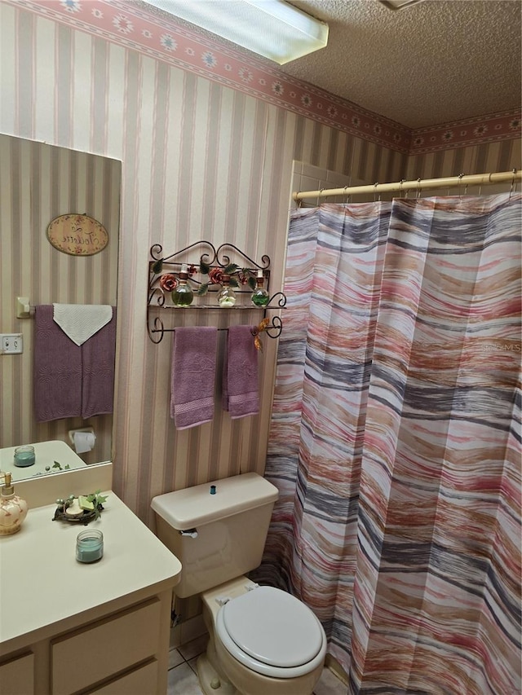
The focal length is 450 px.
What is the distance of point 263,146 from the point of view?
190 cm

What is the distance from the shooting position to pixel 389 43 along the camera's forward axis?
1599mm

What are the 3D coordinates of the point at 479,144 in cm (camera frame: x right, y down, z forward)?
(107, -99, 221)

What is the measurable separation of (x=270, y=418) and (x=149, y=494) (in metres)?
0.66

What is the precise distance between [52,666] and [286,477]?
1.24m

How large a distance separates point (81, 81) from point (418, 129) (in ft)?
5.81

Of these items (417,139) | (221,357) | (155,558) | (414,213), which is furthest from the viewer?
(417,139)

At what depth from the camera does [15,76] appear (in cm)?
132

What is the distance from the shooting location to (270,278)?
2041mm

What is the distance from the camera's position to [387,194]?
2414 mm

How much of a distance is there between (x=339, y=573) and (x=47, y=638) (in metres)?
1.23

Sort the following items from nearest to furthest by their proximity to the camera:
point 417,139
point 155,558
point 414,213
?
point 155,558
point 414,213
point 417,139

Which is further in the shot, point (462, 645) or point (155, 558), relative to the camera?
point (462, 645)

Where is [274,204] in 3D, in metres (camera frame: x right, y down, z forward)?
(0.06, -0.63, 1.99)

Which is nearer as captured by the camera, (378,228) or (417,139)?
(378,228)

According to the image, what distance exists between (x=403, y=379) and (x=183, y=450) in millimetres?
935

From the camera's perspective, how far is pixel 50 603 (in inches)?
44.0

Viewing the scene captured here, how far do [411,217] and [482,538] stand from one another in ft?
3.64

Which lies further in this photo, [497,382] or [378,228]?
[378,228]

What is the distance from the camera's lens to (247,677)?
148cm

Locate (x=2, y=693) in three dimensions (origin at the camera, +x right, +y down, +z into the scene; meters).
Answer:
(-0.60, 0.80, 1.05)

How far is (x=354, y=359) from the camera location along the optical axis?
1818mm

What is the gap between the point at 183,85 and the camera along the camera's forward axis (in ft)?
5.38
